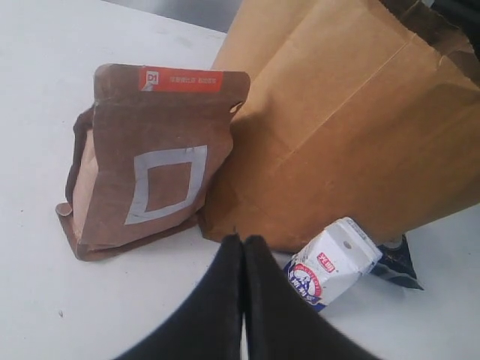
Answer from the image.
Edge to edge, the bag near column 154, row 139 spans 11.0 cm.
